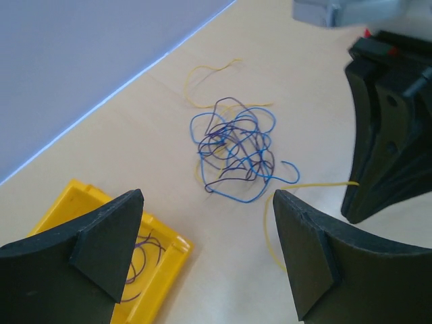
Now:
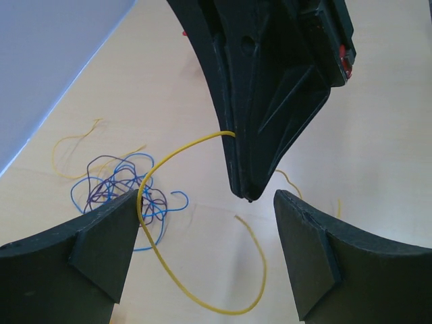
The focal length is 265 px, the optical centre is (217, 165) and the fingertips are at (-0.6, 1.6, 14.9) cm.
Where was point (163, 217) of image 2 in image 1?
[267, 180]
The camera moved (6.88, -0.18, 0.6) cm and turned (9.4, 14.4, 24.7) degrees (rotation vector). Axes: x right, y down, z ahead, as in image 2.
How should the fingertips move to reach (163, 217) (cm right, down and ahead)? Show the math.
Same point in image 1: (267, 180)
Lens distortion: small
Corrected for the turn = (267, 180) rotated by (-9.4, -14.4, -24.7) degrees = (213, 214)
Disparity in x = 213 - 163 = 50 px
Pixels from centre = 213 - 217 = -4 px
Depth = (focal length * move right - pixels from centre * move ahead) / disparity = (265 * 6.88 - (-4) * 0.6) / 50 = (1823.2 - (-2.4)) / 50 = 1825.6 / 50 = 36.5 cm
Right of the camera: about -7.6 cm
Down from the camera: about 7.1 cm
From the fingertips = (right, down, depth) - fingertips = (-7.6, 7.1, 36.5) - (-0.6, 1.6, 14.9) = (-7.0, 5.5, 21.6) cm
Between the fingers? no
